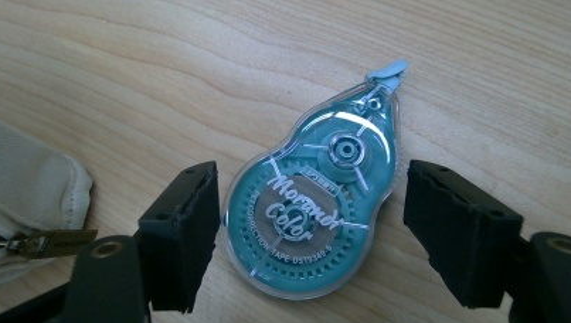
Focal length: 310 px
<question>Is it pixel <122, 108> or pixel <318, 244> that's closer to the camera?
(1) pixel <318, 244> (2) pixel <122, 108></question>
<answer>1</answer>
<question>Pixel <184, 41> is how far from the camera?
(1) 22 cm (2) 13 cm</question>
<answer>2</answer>
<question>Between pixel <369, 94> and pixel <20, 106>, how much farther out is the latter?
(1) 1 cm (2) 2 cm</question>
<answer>2</answer>
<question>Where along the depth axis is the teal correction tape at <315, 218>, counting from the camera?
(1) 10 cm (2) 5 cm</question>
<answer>1</answer>
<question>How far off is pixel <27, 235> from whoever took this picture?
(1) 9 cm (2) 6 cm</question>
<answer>1</answer>
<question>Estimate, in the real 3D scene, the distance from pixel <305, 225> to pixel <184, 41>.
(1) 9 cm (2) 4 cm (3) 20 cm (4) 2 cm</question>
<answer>1</answer>
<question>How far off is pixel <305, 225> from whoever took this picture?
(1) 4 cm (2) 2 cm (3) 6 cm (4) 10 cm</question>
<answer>4</answer>
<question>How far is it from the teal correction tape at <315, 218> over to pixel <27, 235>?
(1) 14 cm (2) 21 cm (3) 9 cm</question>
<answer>3</answer>
